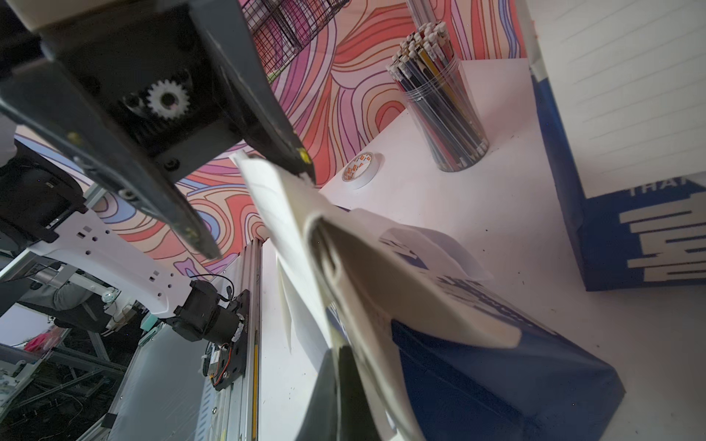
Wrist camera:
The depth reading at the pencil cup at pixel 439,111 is 348 millimeters.
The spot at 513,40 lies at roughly 484 millimeters from the camera.
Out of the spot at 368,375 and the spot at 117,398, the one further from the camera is the spot at 117,398.
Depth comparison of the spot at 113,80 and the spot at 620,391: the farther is the spot at 620,391.
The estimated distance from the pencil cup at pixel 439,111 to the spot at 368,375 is 354 millimeters.
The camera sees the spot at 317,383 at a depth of 75 millimeters.
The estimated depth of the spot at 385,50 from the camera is 648 millimeters.
